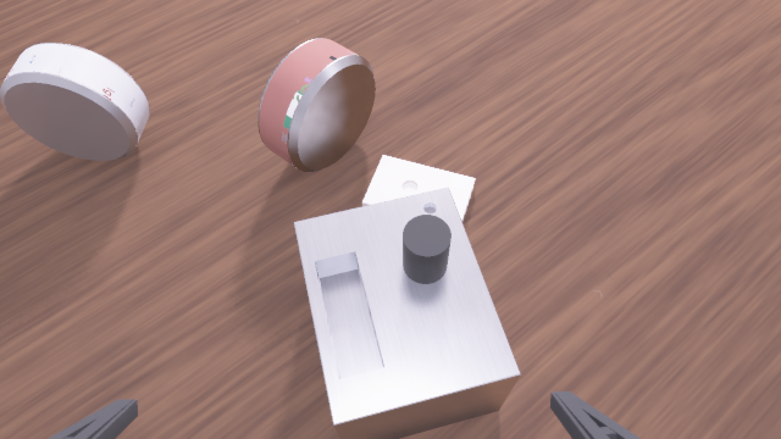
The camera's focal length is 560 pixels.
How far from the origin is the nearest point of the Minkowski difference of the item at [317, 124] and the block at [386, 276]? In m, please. 0.066 m.
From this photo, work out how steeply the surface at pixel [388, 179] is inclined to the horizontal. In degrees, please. 0 deg.
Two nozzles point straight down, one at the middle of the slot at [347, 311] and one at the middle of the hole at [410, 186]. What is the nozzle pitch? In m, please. 0.120 m.
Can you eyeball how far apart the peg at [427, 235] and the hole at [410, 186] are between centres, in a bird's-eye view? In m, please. 0.091 m.
